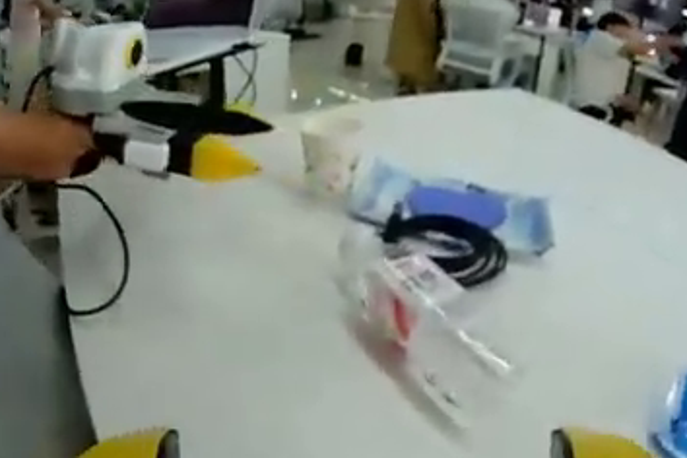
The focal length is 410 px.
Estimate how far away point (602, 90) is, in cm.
204.0
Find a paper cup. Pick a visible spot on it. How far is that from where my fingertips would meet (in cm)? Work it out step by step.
Where the fingertips would meet: at (395, 423), depth ~ 12.8 cm
Paper cup: at (327, 138), depth ~ 40.3 cm
Forward = object depth - fingertip depth = 40.3 - 12.8 = 27.5 cm
Right of the fingertips ~ -4.6 cm
Down from the fingertips ~ -17.3 cm
Straight-line distance = sqrt(forward**2 + right**2 + down**2) = sqrt(27.5**2 + (-4.6)**2 + (-17.3)**2) = 32.8 cm
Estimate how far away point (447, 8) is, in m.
2.70
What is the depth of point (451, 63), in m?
2.85
